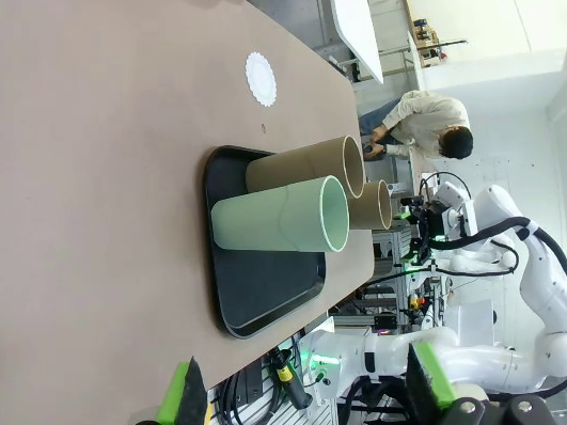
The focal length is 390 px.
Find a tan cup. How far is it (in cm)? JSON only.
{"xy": [335, 156], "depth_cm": 48.6}
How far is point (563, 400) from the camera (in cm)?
287.2
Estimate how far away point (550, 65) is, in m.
3.079
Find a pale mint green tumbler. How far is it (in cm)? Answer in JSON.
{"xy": [302, 217], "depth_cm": 40.8}
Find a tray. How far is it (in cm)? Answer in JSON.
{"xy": [257, 284], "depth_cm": 56.5}
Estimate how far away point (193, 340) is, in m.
0.433
